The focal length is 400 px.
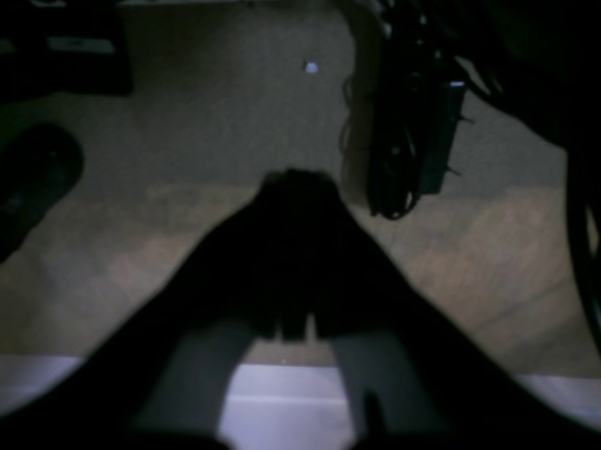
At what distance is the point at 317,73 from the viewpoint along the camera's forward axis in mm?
621

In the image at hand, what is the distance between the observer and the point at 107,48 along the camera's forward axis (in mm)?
554

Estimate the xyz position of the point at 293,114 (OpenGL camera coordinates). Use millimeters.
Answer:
(-11, 183, -665)

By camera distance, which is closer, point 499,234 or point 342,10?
point 342,10

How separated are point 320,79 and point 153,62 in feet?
0.85

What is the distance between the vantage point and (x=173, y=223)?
821mm

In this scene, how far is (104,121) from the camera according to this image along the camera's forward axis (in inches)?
26.88

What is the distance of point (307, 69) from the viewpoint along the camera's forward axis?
61.6cm

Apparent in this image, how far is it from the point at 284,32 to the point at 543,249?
2.257ft

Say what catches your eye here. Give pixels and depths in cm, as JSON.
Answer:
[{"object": "dim floor", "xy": [222, 101], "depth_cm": 65.4}]

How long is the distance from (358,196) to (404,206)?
0.287 feet

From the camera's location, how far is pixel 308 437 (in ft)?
3.36

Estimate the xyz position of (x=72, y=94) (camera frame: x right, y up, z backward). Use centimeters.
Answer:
(-37.7, 21.7, -65.3)

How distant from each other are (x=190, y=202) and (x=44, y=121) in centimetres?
28.6

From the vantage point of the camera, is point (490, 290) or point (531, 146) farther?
point (490, 290)

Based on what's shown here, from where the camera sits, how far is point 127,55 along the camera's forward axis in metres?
0.58

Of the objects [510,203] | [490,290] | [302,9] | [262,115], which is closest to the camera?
[302,9]

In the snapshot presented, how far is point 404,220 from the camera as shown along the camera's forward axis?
824 mm
